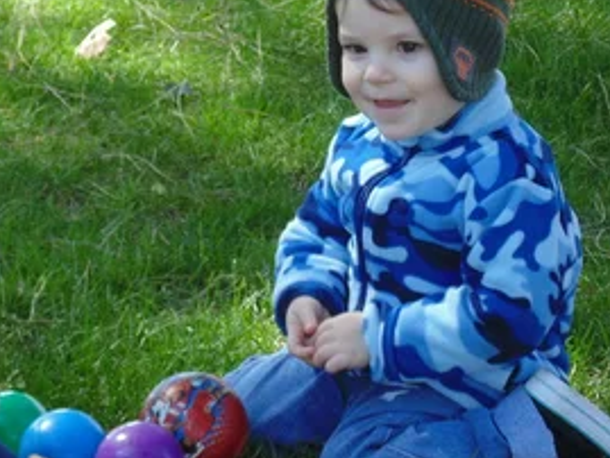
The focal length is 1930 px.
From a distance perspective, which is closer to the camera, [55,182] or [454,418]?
[454,418]

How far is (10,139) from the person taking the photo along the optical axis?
5138mm

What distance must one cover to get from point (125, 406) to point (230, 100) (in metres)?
1.54

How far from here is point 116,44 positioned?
5.63m

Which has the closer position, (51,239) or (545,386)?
(545,386)

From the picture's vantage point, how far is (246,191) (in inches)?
192

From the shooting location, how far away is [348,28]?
3.62 metres

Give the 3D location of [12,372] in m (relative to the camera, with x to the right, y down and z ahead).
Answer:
(-0.61, 0.30, 4.05)

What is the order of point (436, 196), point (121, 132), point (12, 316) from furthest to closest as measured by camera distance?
point (121, 132) > point (12, 316) > point (436, 196)

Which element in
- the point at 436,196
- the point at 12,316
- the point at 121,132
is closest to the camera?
the point at 436,196

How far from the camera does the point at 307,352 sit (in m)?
3.68

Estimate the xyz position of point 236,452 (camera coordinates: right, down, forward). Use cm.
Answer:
(-13, 43, 376)

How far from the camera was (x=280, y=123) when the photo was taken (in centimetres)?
522

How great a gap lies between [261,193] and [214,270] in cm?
43

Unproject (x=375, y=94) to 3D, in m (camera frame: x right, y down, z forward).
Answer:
(0.13, -0.25, 3.58)

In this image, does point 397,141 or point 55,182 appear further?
point 55,182

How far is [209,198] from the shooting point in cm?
485

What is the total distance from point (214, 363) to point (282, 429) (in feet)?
1.08

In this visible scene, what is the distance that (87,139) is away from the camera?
16.8ft

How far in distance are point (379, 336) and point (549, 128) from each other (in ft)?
5.53

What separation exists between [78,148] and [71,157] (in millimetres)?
58

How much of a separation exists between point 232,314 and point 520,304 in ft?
3.17

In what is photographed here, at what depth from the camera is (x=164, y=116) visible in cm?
524
